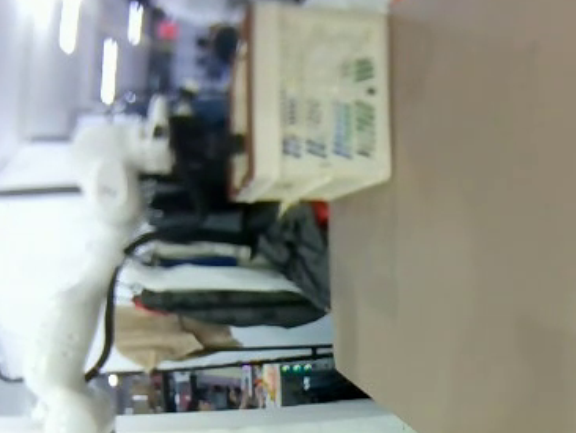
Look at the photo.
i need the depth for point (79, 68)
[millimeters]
4060 mm.
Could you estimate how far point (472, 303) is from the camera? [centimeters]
57.1 cm.
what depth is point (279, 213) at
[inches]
77.7 in.
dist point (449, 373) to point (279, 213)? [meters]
1.384 m.
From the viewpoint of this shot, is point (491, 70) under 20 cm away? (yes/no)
No.
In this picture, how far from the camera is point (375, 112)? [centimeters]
82.2 cm.
